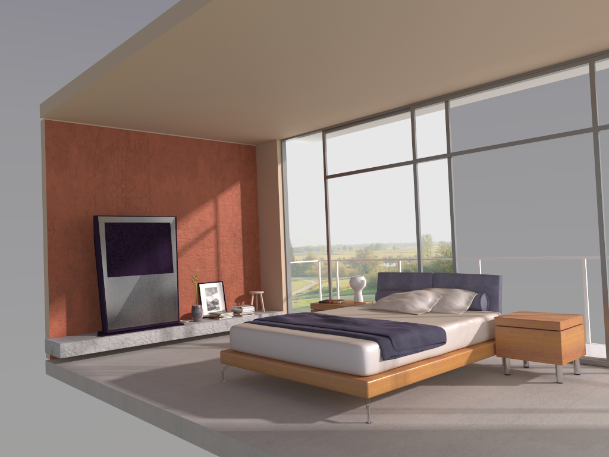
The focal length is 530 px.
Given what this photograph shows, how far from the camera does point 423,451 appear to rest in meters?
3.35

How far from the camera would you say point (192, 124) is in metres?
7.60

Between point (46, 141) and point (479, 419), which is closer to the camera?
point (479, 419)

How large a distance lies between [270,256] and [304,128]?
7.50ft

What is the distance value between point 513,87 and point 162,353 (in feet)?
18.3

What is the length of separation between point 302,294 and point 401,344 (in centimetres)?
2158

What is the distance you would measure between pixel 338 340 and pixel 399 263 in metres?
4.04

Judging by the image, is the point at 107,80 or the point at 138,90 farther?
the point at 138,90

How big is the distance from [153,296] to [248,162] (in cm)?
301

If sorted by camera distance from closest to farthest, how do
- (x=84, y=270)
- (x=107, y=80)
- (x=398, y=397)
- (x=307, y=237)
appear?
(x=398, y=397) < (x=107, y=80) < (x=84, y=270) < (x=307, y=237)

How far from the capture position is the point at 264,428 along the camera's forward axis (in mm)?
3900

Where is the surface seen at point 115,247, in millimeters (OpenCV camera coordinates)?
(-2537, 252, 7086)

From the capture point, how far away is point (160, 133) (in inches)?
318

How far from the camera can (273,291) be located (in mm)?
8991

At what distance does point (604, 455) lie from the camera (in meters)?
3.17

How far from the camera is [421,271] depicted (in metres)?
6.89

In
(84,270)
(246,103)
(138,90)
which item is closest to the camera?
(138,90)

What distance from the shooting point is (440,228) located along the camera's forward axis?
26192 mm

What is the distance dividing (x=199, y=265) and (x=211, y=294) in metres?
0.50

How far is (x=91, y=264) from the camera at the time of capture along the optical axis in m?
7.27

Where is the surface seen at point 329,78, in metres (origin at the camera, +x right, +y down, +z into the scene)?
(0.28, -1.64, 5.77)

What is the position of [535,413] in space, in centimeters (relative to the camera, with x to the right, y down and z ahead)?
(175, 140, 399)

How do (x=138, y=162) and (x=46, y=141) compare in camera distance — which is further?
(x=138, y=162)
